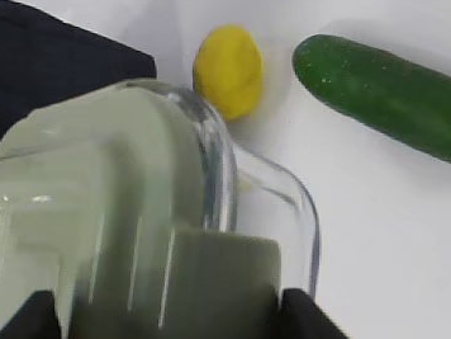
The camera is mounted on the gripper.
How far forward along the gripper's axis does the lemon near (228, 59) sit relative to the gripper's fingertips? 32.6 cm
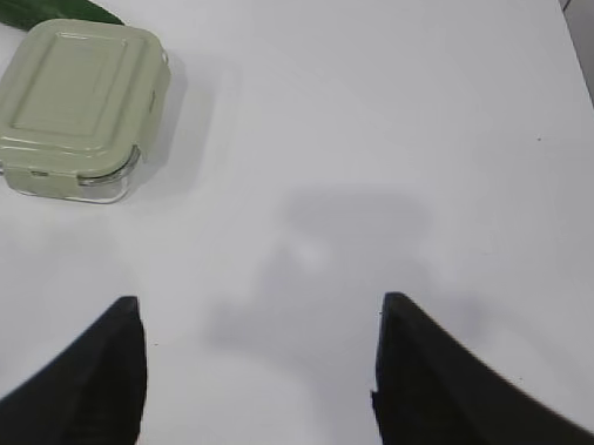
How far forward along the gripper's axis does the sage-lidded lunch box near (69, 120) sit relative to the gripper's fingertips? 26.6 cm
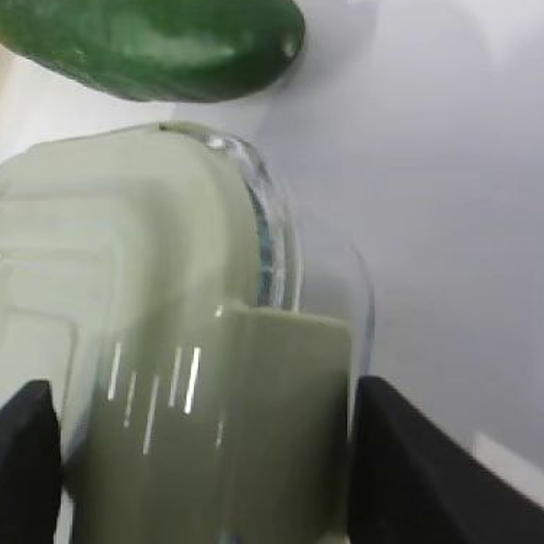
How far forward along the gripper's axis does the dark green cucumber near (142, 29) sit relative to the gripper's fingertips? 8.8 cm
